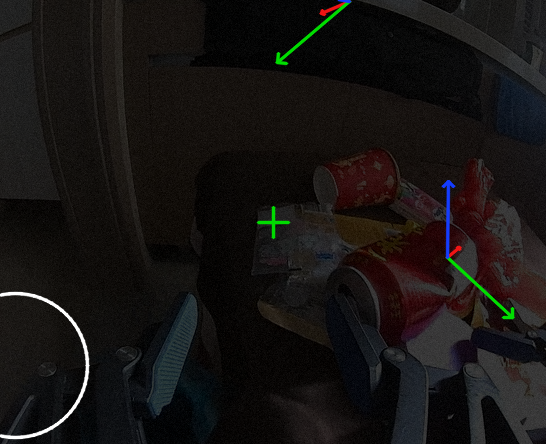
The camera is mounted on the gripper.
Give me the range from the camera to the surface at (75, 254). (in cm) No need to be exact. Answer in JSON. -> {"answer_cm": 82}
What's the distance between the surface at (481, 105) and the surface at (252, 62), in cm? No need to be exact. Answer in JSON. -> {"answer_cm": 61}
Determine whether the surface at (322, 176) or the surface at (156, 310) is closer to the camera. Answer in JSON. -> {"answer": "surface at (322, 176)"}
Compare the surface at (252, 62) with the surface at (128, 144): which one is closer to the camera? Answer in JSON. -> {"answer": "surface at (252, 62)"}
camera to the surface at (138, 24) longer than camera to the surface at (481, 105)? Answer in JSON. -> {"answer": false}
